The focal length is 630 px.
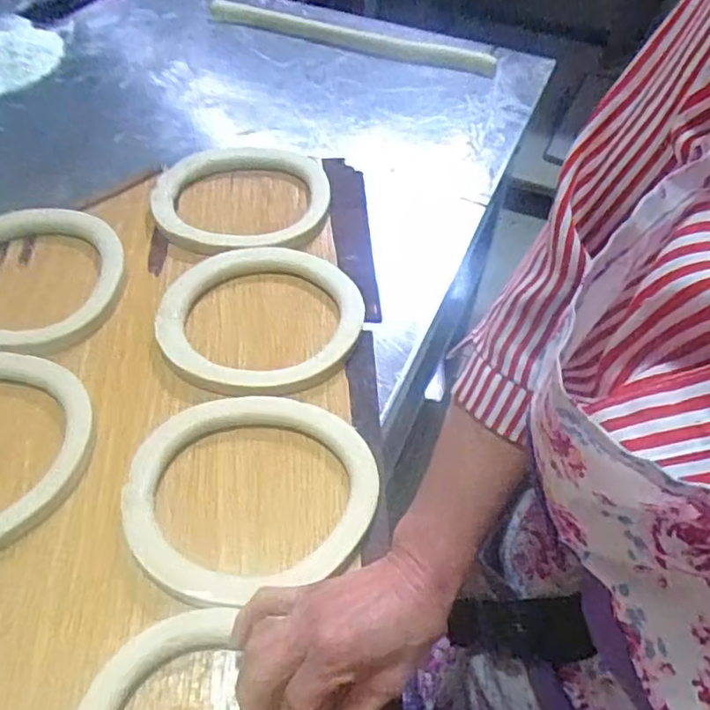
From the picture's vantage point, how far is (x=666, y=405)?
189mm

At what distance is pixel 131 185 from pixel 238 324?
0.274 m

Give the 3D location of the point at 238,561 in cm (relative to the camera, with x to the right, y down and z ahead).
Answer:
(-8.5, 15.0, 45.9)

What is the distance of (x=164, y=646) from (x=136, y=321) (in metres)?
0.305

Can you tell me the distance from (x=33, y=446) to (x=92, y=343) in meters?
0.111

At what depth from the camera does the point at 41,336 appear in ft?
1.903

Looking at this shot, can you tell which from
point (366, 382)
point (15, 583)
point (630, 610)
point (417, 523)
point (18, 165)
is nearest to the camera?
point (630, 610)

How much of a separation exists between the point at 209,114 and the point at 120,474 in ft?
1.867

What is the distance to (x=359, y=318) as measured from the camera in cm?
61.7

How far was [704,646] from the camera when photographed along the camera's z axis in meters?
0.193

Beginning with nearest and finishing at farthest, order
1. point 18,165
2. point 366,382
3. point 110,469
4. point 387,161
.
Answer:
1. point 110,469
2. point 366,382
3. point 18,165
4. point 387,161

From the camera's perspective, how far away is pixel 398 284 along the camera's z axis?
107.9 cm

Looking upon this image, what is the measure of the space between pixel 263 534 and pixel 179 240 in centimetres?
34.4

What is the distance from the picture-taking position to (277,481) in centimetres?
50.5

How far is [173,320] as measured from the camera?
0.602 meters

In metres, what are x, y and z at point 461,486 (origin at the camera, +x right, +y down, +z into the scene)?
(0.063, 0.078, 0.372)

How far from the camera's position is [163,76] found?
0.920 metres

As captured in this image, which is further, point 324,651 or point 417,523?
point 417,523

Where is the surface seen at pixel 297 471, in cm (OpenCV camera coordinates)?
(-4.7, 9.4, 51.0)

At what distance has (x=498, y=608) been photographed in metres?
0.380

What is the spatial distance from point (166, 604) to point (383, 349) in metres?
0.288

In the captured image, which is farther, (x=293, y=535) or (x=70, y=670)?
(x=293, y=535)

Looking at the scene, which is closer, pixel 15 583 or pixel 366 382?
pixel 15 583
